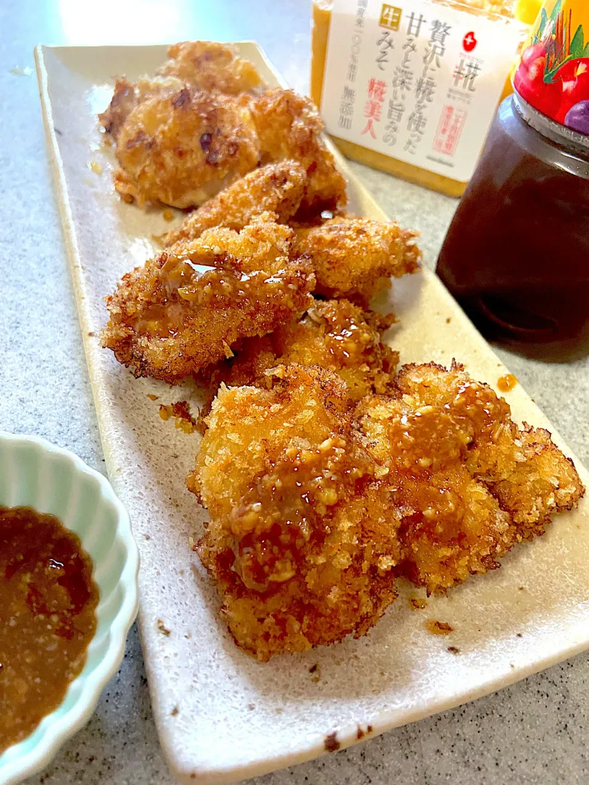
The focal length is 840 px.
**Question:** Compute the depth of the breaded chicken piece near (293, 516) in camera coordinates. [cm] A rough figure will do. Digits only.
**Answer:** 21

